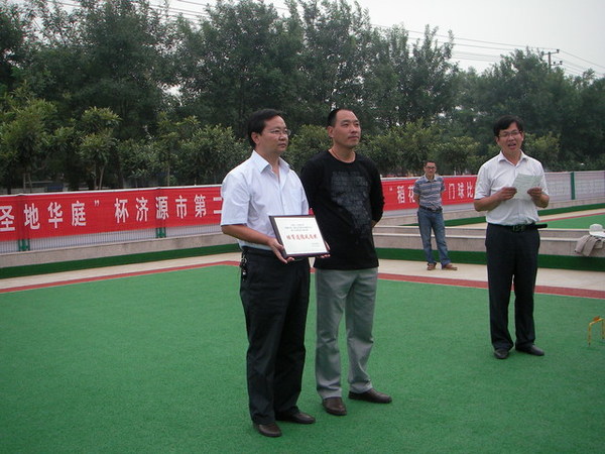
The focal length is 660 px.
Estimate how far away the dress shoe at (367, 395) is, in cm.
407.5
